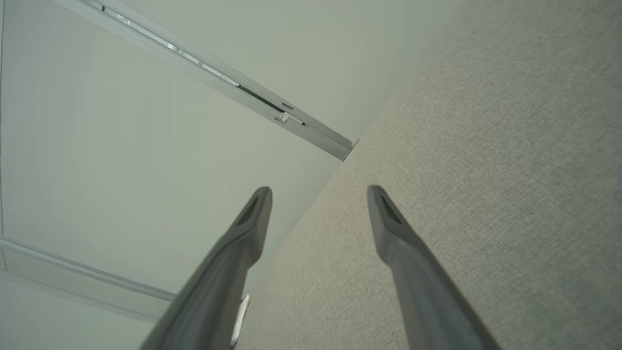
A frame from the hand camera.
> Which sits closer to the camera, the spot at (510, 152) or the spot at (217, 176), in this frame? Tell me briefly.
The spot at (510, 152) is nearer.
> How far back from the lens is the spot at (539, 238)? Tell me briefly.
0.143 m or so.
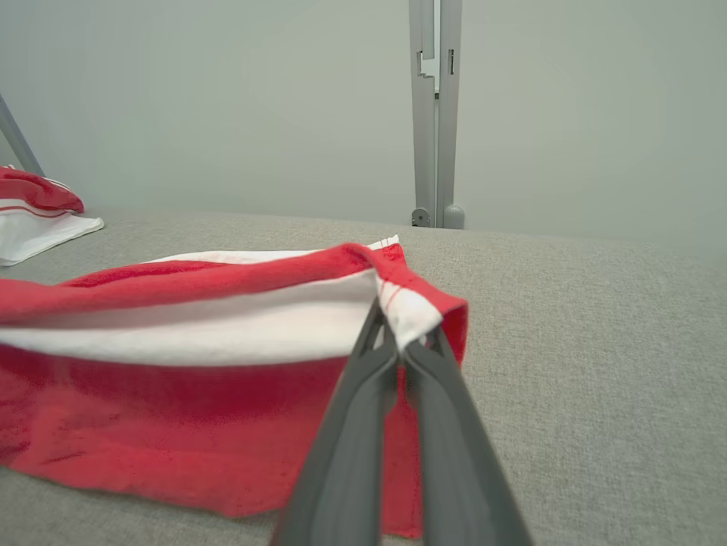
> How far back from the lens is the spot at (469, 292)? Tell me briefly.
0.291 m or so.
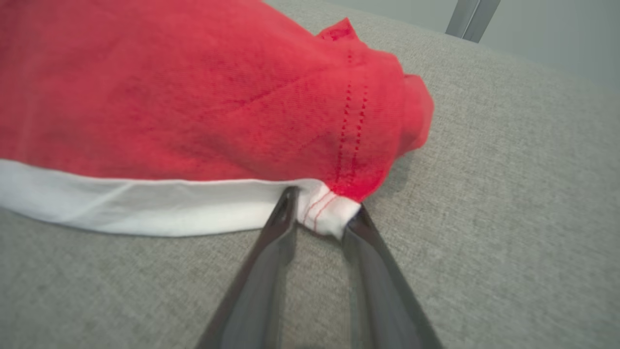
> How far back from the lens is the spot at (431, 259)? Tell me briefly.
0.090 m or so.
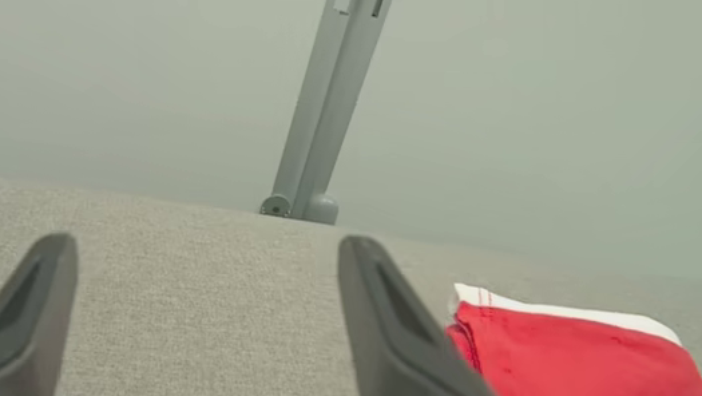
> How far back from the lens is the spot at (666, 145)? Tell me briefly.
0.942 m or so.
